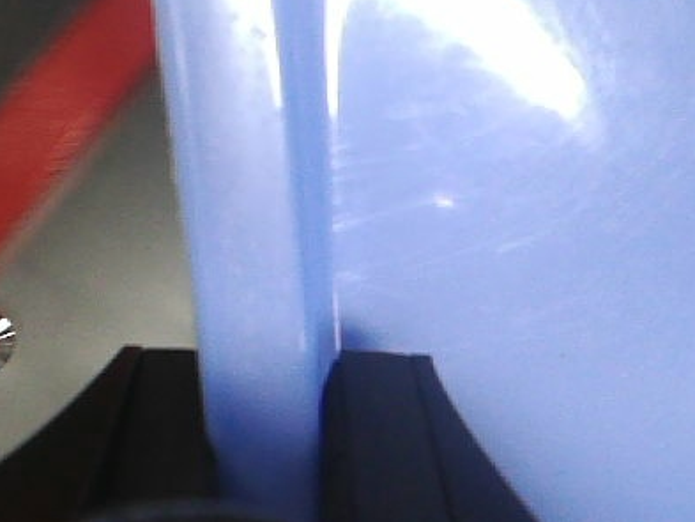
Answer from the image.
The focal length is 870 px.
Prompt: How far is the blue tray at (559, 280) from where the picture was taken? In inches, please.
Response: 5.7

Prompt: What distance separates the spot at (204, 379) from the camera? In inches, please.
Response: 4.0

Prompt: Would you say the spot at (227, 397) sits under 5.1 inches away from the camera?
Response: Yes

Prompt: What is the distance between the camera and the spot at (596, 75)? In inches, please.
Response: 5.3

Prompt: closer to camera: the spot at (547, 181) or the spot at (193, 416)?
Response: spot at (193, 416)

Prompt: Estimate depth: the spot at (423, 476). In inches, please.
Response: 3.5

